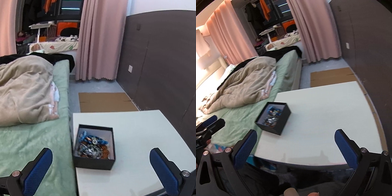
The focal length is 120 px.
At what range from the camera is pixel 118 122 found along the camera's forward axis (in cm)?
45.1

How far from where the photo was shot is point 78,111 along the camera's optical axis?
1.214m

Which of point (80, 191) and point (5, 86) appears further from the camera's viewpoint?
point (5, 86)

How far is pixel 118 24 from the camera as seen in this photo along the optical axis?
4.787 feet

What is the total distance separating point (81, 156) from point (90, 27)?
162.7 cm

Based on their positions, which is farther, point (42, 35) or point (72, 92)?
point (42, 35)

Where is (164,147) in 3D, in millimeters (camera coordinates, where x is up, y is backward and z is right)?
(-174, -348, 246)

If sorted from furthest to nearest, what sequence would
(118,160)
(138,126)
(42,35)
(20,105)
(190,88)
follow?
(42,35)
(190,88)
(138,126)
(20,105)
(118,160)

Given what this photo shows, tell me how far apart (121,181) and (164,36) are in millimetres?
1166

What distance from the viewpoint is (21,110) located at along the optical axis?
353mm

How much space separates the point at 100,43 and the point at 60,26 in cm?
116.8

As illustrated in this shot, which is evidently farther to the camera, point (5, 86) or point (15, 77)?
point (15, 77)

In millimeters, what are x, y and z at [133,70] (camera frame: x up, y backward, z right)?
(371, -1468, 464)

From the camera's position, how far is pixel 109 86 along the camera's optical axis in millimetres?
1838

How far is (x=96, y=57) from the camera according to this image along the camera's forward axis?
1715mm

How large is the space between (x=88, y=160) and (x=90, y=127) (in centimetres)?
11.3

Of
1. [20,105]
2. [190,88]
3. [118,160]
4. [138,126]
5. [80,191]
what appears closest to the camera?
[80,191]

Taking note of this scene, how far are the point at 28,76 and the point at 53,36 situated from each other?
2006 millimetres

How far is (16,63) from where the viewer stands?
57.8cm

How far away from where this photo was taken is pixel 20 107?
1.186ft

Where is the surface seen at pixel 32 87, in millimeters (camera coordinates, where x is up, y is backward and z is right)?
(60, -503, -319)

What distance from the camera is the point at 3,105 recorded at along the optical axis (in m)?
0.356

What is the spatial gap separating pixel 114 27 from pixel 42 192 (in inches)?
73.67
